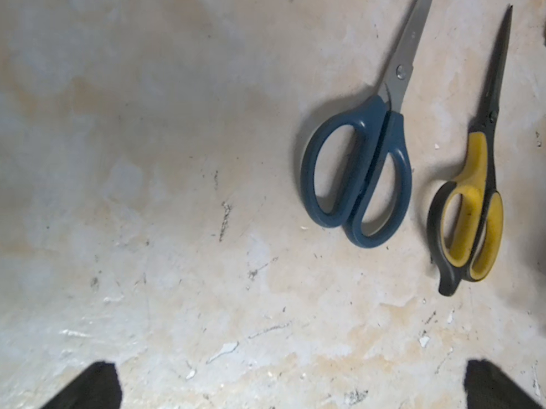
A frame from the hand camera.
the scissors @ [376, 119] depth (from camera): 19.0 centimeters
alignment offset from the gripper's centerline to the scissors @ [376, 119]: 3.8 centimeters to the right, 2.3 centimeters up
